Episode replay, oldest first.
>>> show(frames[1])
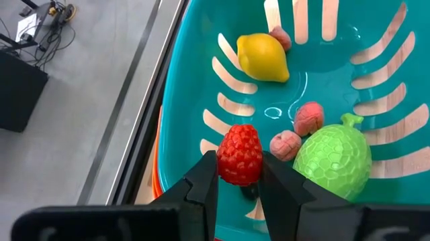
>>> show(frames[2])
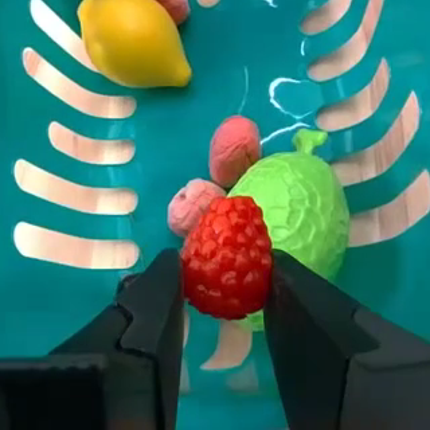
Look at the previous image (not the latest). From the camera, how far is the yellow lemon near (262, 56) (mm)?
201 mm
